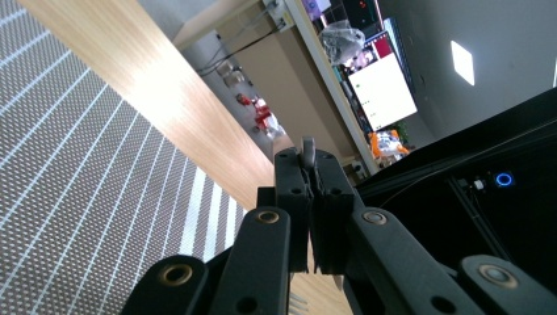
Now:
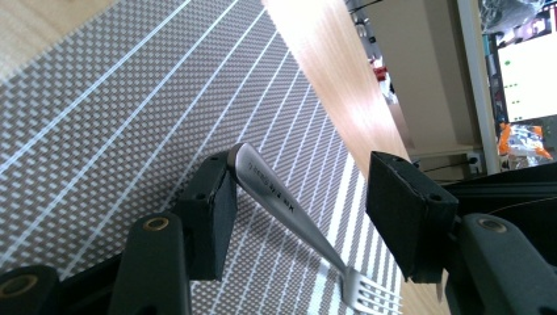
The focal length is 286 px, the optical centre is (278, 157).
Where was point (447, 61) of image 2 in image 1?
[313, 90]
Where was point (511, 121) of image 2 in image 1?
[375, 130]
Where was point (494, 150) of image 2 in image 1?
[370, 155]
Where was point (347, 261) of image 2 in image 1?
hidden
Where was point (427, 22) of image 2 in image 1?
[288, 62]
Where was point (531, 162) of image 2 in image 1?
[398, 158]
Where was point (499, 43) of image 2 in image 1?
[348, 73]
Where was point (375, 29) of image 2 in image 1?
[247, 73]
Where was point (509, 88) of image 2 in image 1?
[365, 105]
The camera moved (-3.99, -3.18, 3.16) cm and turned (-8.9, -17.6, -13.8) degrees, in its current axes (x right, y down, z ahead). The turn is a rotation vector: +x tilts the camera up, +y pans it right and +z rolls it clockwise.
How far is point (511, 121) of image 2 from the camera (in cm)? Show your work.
Match in image 1: (375, 130)
Lens distortion: small
With the camera's turn undone = (375, 130) rotated by (8.9, 17.6, 13.8) degrees = (502, 116)
Parallax in x = 502 - 511 = -9 px, too small to triangulate
Depth by eye ≈ 176.4 cm
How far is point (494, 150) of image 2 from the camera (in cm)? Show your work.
Match in image 1: (370, 155)
Lens distortion: small
With the camera's turn undone = (370, 155) rotated by (8.9, 17.6, 13.8) degrees = (485, 144)
Parallax in x = 485 - 494 = -9 px, too small to triangulate
Depth by eye ≈ 157.5 cm
